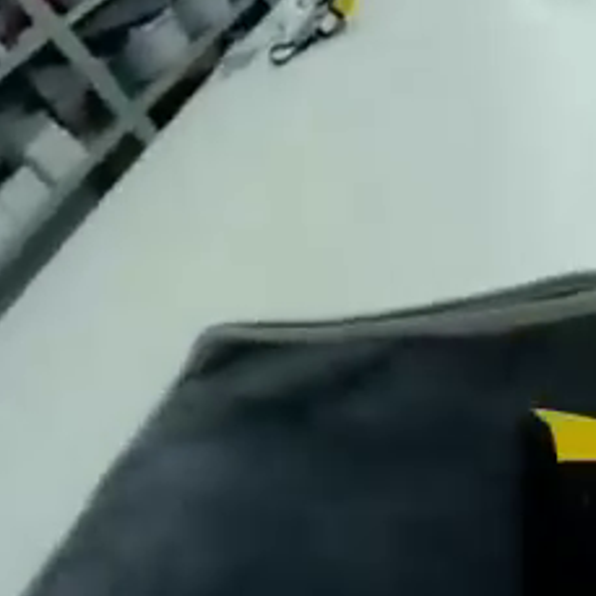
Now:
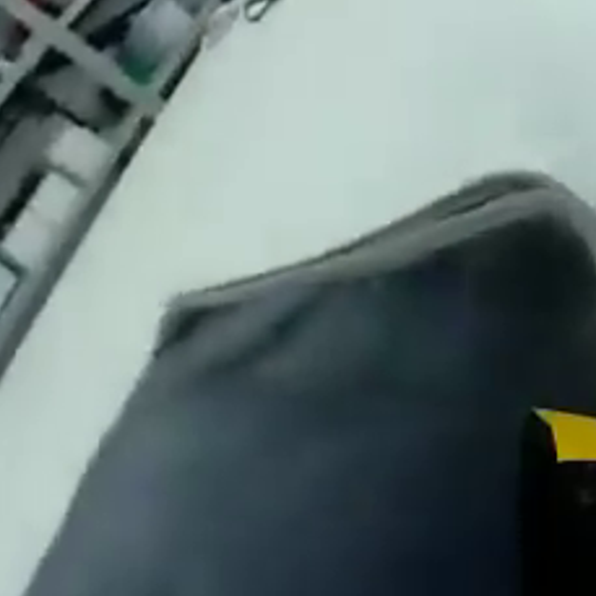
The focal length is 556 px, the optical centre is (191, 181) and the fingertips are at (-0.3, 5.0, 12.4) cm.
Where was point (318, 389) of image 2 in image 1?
[386, 442]
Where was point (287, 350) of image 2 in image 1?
[356, 398]
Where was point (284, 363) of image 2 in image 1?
[360, 408]
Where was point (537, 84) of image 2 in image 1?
out of view
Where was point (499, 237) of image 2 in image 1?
[581, 324]
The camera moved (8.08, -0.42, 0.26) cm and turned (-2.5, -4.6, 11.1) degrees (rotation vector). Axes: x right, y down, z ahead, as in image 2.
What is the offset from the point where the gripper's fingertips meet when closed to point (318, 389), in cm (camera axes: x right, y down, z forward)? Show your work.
In image 1: (386, 442)
Lens distortion: too large to triangulate
Depth by eye ≈ 22.4 cm
Right of the camera ≈ 5.5 cm
Down from the camera ≈ 9.0 cm
Offset = (right, down, depth) - fingertips = (5.5, 9.0, 22.4) - (-0.3, 5.0, 12.4) = (5.8, 4.0, 10.0) cm
If I closed now, would that point be between the fingertips? no
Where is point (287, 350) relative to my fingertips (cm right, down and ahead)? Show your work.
In image 1: (356, 398)
Lens distortion: too large to triangulate
Depth by eye ≈ 26.3 cm
Right of the camera ≈ 4.8 cm
Down from the camera ≈ 8.3 cm
Offset = (right, down, depth) - fingertips = (4.8, 8.3, 26.3) - (-0.3, 5.0, 12.4) = (5.1, 3.3, 13.9) cm
If I closed now, would that point be between the fingertips? no
